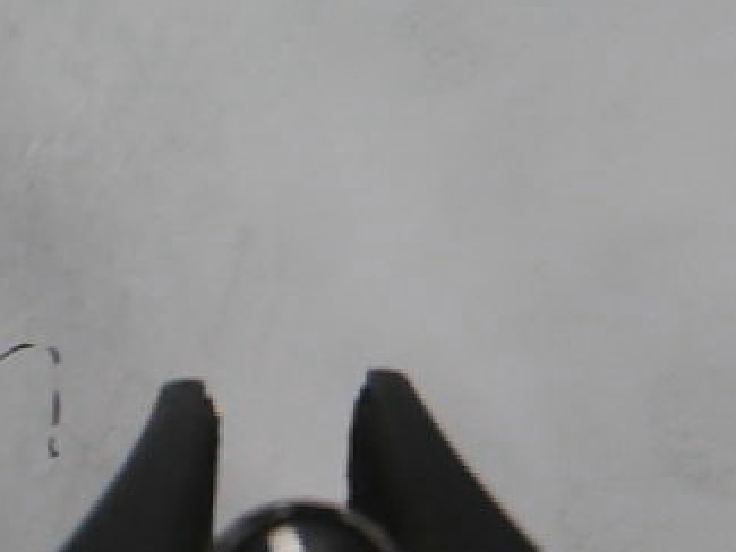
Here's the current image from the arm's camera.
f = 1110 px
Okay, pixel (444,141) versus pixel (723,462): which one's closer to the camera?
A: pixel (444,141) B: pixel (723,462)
B: pixel (723,462)

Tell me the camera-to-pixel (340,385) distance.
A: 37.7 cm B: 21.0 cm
B: 21.0 cm

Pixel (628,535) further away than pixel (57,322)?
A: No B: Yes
A: No

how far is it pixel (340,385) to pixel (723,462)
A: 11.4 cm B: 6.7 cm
B: 6.7 cm

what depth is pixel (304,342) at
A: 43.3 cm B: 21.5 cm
B: 21.5 cm

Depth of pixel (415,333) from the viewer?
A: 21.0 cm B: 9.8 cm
A: 21.0 cm

